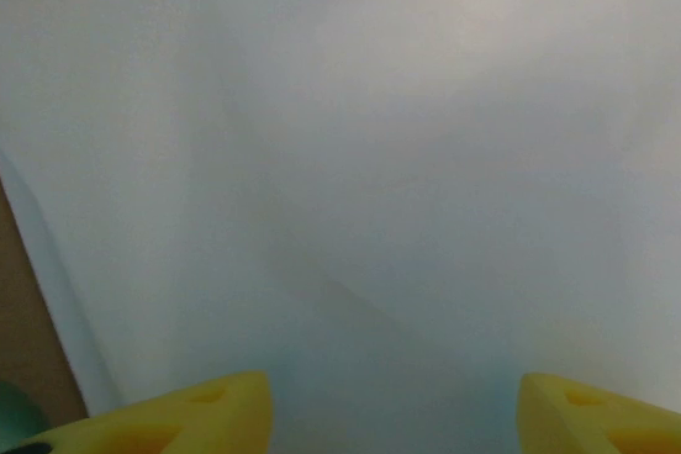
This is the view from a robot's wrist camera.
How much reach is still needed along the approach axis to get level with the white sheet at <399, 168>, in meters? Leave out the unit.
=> 0.028
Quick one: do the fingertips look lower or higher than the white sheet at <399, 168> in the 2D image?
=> Lower.
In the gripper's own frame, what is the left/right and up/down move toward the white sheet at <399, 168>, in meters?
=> right 0.001 and up 0.036
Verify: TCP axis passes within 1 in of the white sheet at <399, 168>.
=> No.
